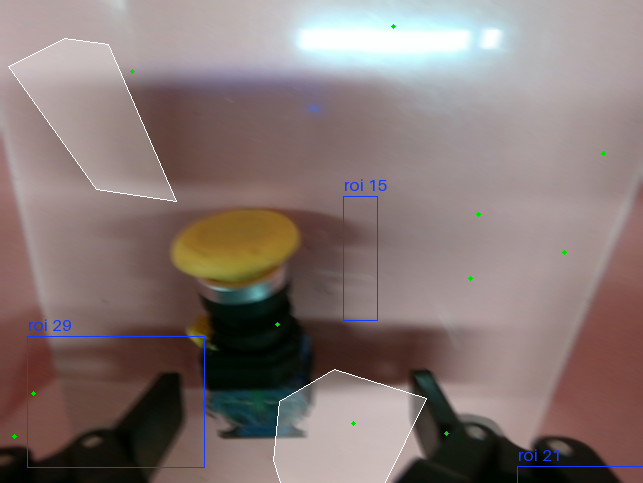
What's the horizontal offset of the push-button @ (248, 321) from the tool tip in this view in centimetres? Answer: 1.4 cm to the left
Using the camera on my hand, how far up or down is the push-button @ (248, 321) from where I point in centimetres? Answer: 3.9 cm up
